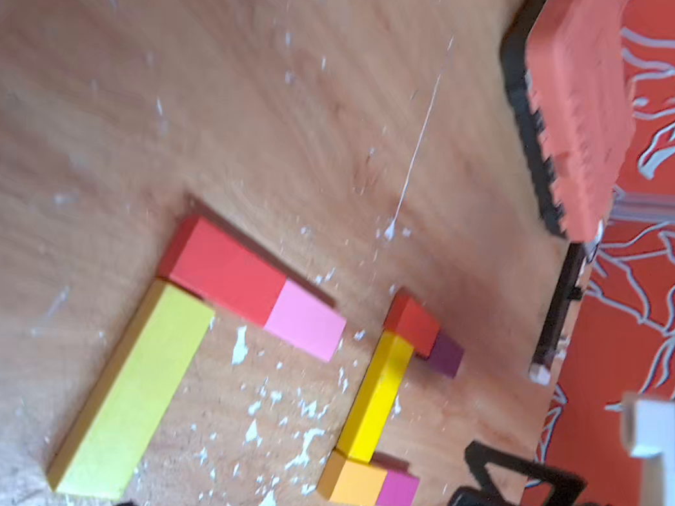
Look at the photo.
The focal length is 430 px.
[INFO] the magenta block at (306,321) width, estimated: 1.2 inches
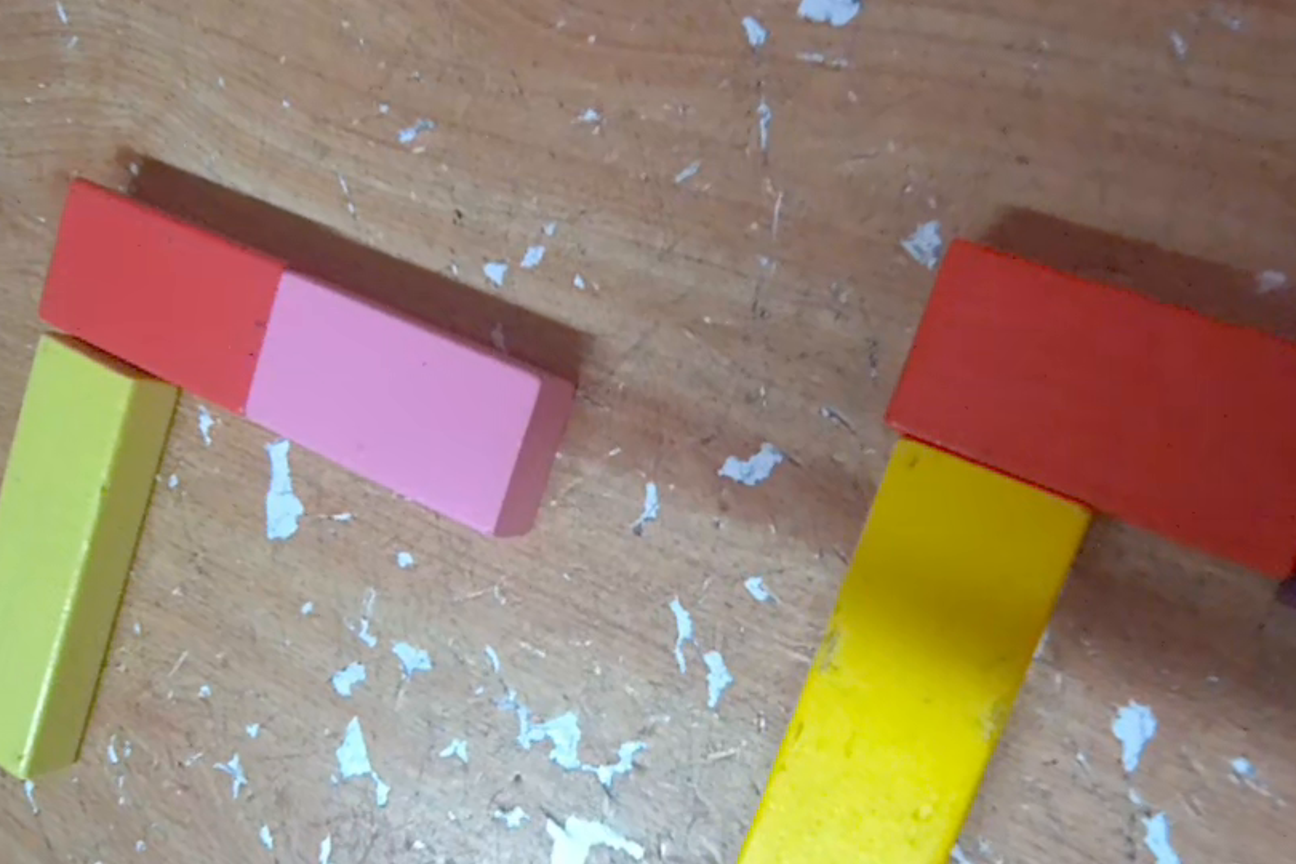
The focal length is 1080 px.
[INFO] the pink block at (373,389) width, estimated: 1.1 inches
